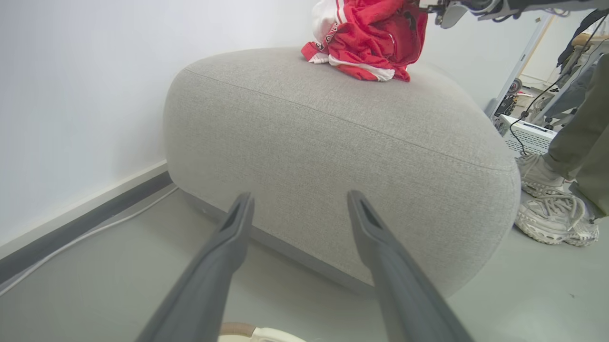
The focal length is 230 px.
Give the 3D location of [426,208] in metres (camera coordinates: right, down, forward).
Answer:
(0.139, 0.032, 0.266)

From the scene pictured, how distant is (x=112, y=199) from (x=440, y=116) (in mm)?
637

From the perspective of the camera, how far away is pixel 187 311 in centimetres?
5.6

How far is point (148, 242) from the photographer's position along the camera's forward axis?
46.2cm

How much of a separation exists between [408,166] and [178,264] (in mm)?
438

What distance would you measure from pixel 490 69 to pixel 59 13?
1582mm

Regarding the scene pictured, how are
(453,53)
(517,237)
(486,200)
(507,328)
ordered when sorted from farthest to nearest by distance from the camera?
1. (453,53)
2. (517,237)
3. (507,328)
4. (486,200)

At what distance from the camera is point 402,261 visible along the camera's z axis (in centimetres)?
7.1

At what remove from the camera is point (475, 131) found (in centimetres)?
28.7

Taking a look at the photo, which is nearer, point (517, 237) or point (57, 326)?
point (57, 326)

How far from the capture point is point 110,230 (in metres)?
0.461

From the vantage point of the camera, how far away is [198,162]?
1.247 feet

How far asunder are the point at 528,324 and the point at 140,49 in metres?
0.956

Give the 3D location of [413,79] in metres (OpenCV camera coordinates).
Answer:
(0.184, -0.174, 0.393)

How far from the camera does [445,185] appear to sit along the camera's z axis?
0.842 feet

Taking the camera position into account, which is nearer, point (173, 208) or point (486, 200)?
point (486, 200)

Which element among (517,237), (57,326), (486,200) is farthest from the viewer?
(517,237)

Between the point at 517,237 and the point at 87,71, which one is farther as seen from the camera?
the point at 517,237

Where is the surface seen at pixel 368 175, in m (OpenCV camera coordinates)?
(0.075, -0.006, 0.277)

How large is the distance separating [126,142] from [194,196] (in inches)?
8.15

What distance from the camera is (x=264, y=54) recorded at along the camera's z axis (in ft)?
1.330

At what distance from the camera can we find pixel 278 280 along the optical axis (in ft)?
1.496

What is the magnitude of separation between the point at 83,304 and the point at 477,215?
1.877 feet
